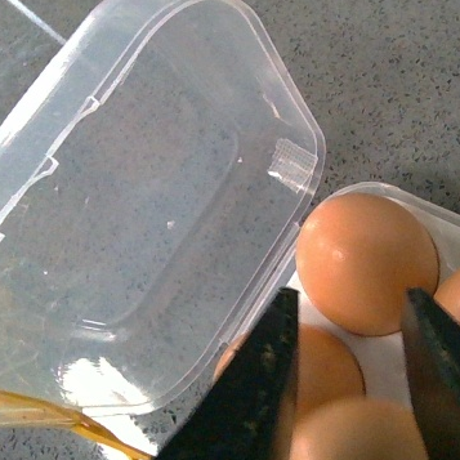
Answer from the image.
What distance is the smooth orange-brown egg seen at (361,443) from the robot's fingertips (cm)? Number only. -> 2.9
